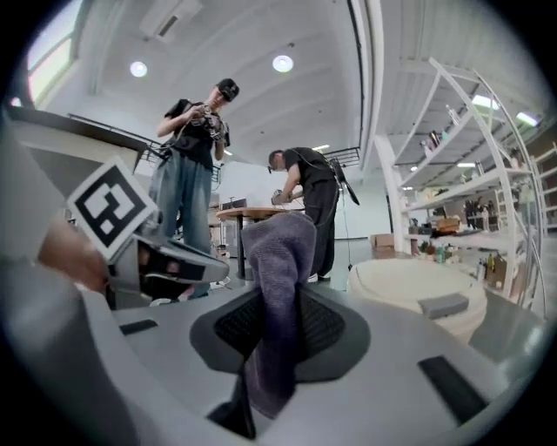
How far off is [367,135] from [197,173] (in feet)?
11.654

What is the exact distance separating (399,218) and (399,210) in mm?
136

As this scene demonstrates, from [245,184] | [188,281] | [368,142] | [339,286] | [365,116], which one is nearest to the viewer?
[188,281]

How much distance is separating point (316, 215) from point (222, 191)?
5072 mm

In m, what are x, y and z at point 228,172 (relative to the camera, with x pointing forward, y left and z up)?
(5.217, 2.185, 1.984)

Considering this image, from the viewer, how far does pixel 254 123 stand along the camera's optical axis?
206.35 inches

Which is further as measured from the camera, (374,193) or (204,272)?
(374,193)

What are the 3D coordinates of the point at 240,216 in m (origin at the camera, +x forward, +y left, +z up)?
(1.485, 0.454, 0.036)

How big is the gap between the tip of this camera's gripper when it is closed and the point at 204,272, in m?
0.082

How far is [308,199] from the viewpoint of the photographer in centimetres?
110.1

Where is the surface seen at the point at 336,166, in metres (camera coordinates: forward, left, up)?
(1.080, -0.506, 0.472)

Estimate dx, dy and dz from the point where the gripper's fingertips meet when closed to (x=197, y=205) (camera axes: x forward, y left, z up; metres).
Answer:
(0.583, 0.473, 0.137)

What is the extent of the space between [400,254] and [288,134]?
682.7 centimetres

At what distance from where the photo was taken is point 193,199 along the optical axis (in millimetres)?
682

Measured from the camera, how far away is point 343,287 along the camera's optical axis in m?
1.001

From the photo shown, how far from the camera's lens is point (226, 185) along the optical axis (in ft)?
16.840

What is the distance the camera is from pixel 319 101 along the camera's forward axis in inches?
159.35

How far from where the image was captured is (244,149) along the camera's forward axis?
22.855 ft

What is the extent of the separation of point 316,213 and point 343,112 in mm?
6228

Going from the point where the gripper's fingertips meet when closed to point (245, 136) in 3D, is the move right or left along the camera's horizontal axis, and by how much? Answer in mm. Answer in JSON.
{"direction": "left", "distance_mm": 1744}

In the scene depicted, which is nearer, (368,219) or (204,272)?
(204,272)

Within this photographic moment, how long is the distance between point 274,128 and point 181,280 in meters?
7.109

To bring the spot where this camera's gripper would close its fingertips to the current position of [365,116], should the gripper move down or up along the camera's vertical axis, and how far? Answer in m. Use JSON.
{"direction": "up", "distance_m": 2.179}

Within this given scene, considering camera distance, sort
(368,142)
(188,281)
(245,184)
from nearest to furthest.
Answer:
(188,281) → (368,142) → (245,184)

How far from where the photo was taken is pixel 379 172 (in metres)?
3.960

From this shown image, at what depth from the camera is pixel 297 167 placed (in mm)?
1152
